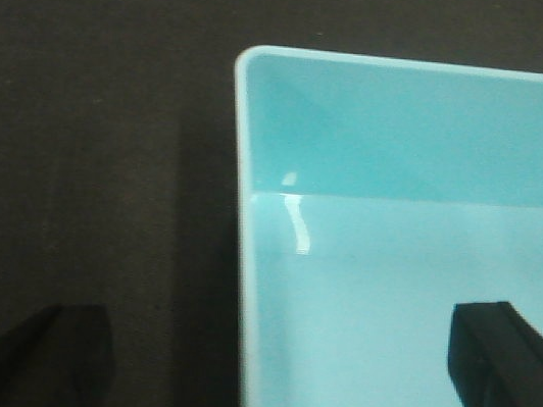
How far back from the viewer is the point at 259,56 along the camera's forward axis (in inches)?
8.13

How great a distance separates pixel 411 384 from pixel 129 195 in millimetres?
178

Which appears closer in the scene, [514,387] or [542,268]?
[514,387]

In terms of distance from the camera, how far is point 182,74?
33.3 centimetres

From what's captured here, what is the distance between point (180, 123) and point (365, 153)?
11.9 centimetres

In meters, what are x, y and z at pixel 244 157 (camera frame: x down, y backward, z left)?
(-0.017, -0.183, 0.010)

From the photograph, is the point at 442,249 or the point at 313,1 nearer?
the point at 442,249

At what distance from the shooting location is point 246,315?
0.155 meters

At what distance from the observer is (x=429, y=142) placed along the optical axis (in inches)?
10.15

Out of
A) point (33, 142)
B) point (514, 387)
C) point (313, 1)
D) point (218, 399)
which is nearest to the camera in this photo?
point (514, 387)

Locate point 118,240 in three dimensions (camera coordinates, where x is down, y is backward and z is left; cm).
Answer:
(1.9, -26.9, 8.0)

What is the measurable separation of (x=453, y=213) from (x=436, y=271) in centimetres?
4.2

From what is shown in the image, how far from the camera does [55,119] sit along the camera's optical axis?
30.1 centimetres

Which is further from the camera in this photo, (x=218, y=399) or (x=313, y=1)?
(x=313, y=1)

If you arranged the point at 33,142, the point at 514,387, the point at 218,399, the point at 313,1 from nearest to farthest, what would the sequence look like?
the point at 514,387, the point at 218,399, the point at 33,142, the point at 313,1

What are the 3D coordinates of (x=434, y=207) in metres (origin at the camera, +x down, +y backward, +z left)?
(0.002, -0.307, -0.099)

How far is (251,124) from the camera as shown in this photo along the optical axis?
9.45 inches

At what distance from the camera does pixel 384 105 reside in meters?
0.234

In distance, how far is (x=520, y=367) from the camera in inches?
3.43

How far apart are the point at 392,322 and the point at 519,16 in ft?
1.019

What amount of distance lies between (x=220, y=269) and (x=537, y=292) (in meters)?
0.180

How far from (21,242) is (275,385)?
145mm

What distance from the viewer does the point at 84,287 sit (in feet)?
0.834
